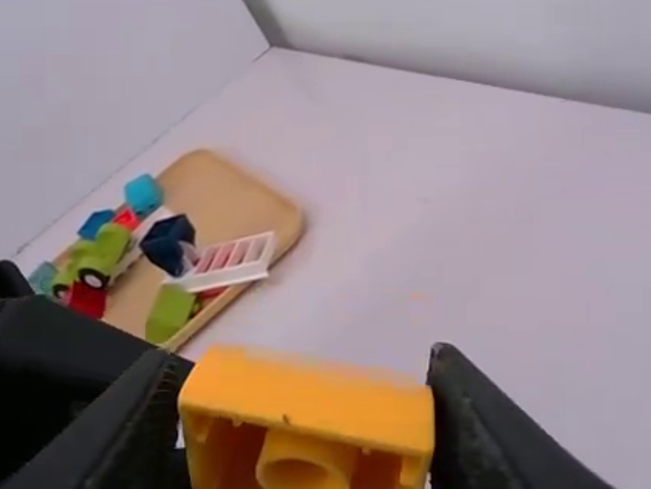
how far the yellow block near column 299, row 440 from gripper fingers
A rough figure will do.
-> 2 cm
